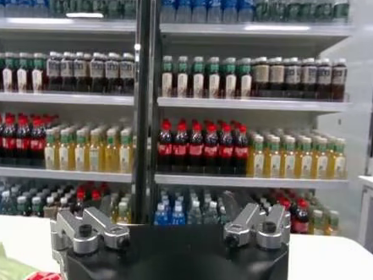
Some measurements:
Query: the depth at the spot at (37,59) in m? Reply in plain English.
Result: Close to 1.28 metres.
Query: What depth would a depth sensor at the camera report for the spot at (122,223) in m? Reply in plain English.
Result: 1.31 metres.
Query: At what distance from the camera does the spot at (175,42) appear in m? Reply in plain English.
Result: Close to 1.44 metres.
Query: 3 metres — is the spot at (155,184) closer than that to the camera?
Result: yes
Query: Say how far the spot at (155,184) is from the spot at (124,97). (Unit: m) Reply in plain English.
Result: Somewhere around 0.44 metres.
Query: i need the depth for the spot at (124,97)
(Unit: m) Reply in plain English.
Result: It's roughly 1.28 metres from the lens.
